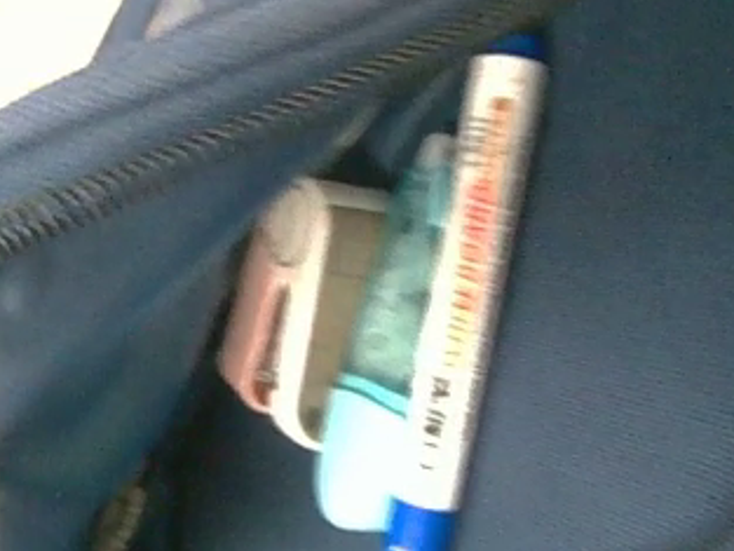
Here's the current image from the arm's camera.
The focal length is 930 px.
* **distance camera to point (639, 118):** 19.0 centimeters
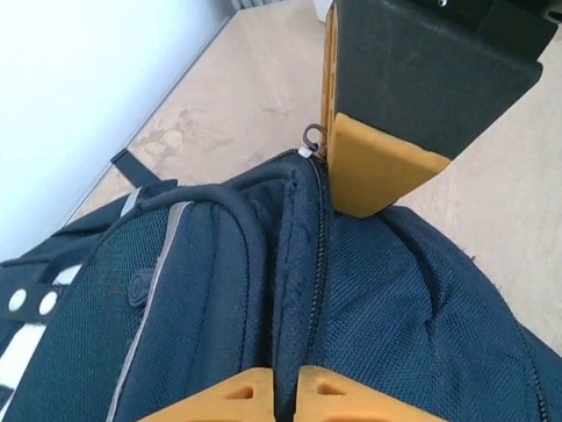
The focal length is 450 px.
* **distance camera to point (546, 307):** 25.8 centimeters
